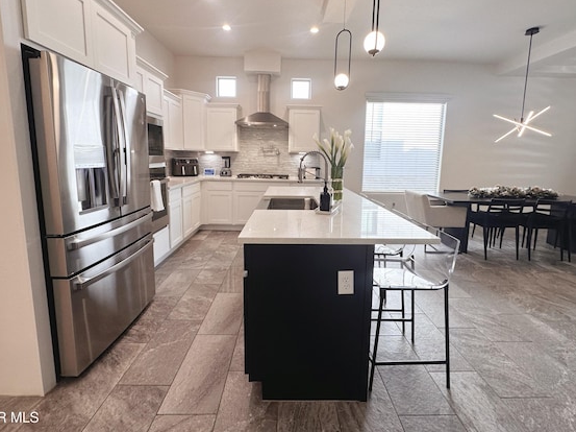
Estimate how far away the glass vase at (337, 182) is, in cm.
219.7
